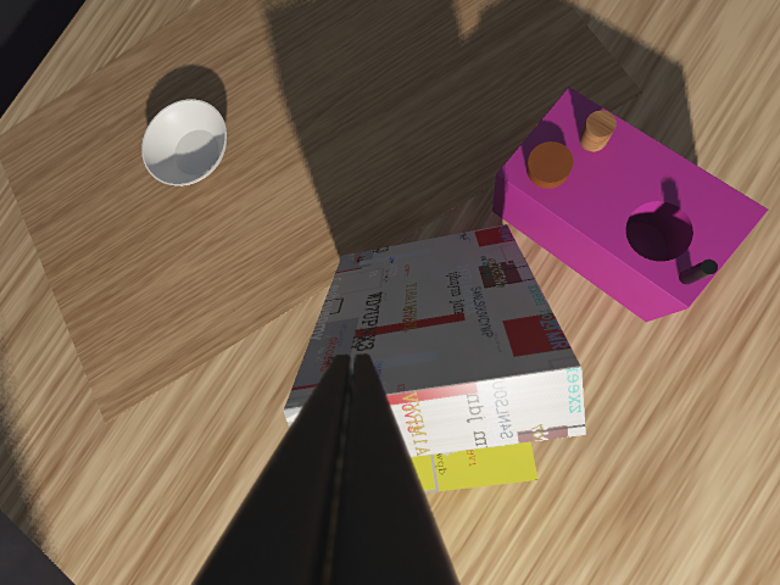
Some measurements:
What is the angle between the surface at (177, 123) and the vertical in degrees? 45°.
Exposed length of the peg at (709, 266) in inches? 1.2 in.
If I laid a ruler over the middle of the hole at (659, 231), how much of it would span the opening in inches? 1.6 in.
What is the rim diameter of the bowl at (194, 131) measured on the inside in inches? 3.2 in.
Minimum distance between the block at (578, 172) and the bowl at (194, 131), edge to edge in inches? 9.6 in.
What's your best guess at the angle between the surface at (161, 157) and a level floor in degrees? 45°.
